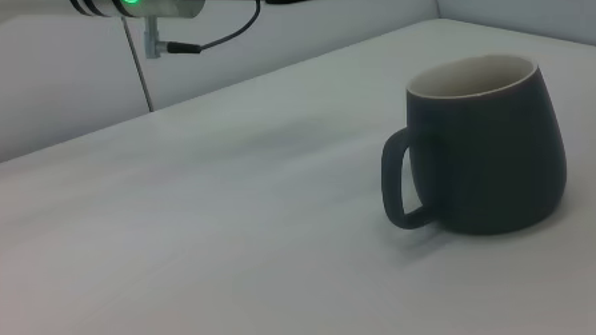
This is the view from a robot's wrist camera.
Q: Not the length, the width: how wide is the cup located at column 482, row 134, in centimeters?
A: 10.4 cm.
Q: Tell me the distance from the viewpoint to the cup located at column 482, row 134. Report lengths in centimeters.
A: 45.9 cm.
